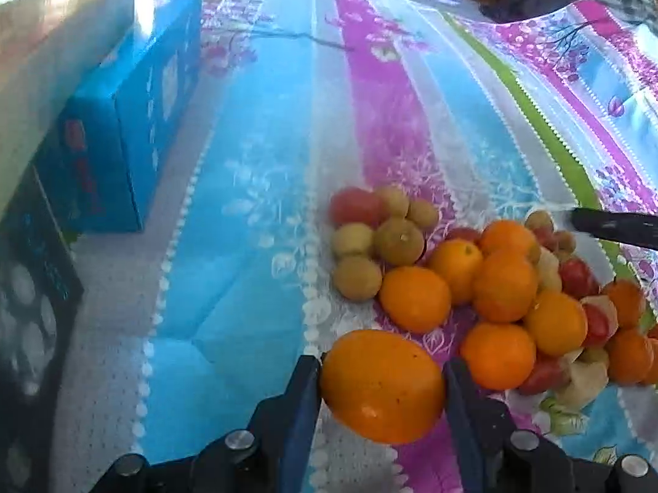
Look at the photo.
Any idea how wide the brown fruit located at (397,241) is in centimetres?
=> 2.7
which one closer to camera, the blue box or the brown fruit located at (397,241)?
=> blue box
Checking: how far is the blue box located at (103,155) from the brown fruit located at (397,241) in centimetres?
=> 15.3
